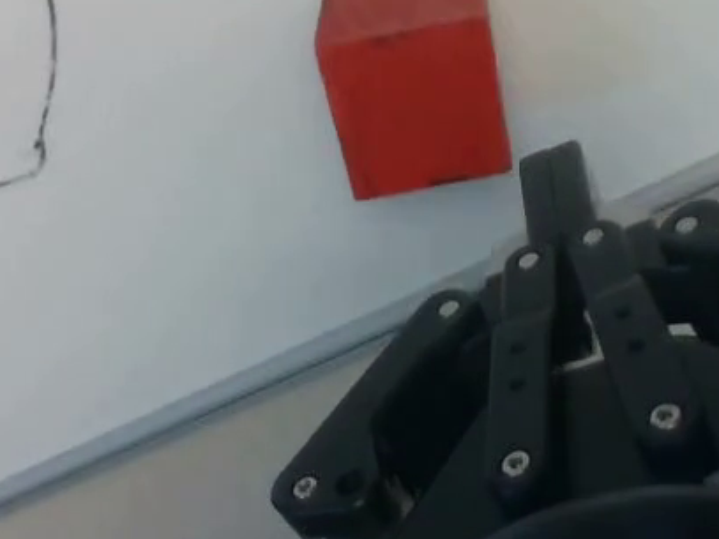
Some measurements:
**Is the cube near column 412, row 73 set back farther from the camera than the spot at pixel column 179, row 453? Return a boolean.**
false

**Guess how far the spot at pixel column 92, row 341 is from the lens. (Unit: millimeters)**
425 millimeters from the camera.

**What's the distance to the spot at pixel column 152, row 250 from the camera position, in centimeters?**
It's 39.9 centimeters away.

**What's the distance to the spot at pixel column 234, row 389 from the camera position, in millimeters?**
436 millimeters, roughly.

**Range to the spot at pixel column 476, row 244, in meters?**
It's about 0.391 meters away.

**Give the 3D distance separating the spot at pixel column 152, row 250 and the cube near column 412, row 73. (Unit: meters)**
The distance is about 0.139 meters.

